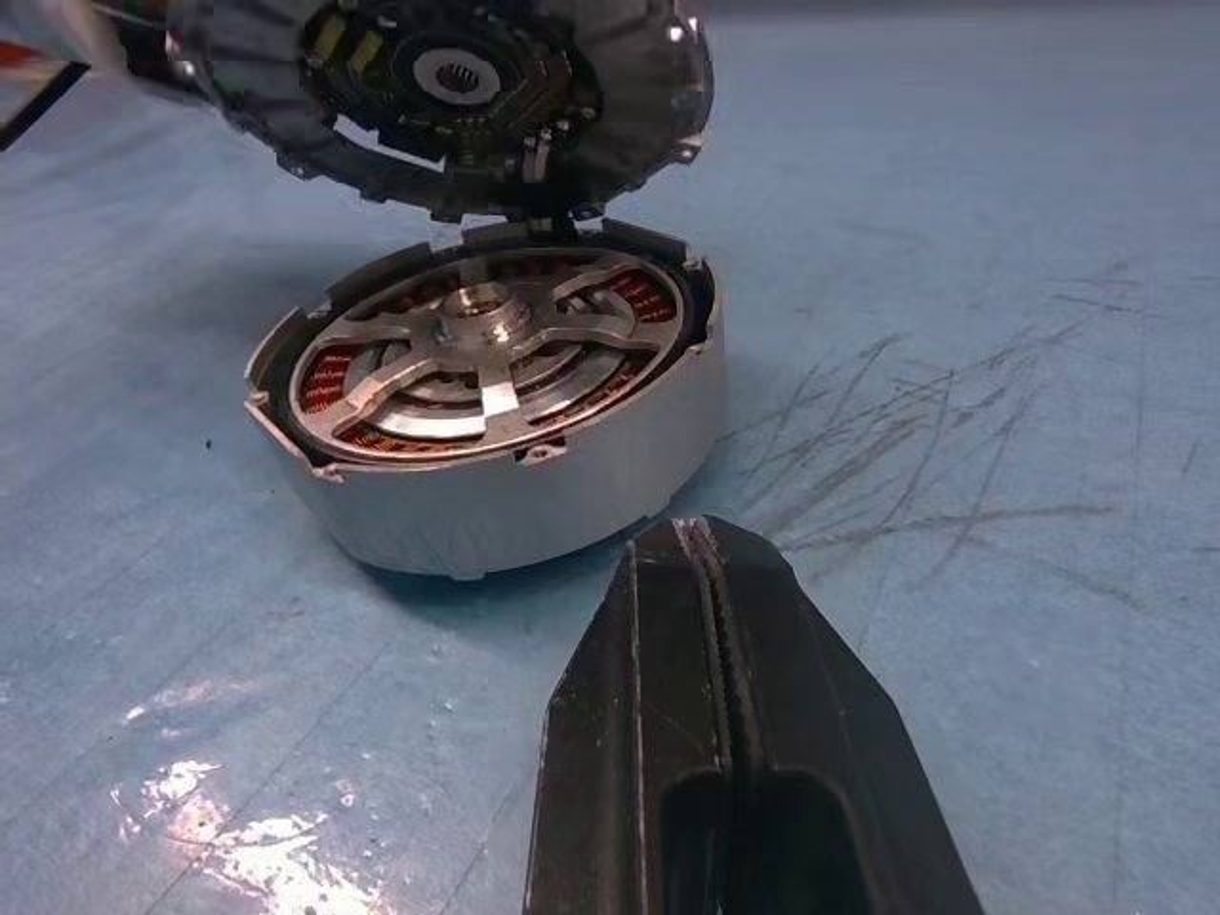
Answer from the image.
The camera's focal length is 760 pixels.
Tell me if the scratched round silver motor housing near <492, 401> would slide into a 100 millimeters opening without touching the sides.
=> Yes
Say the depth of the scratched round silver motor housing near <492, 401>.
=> 129 millimeters
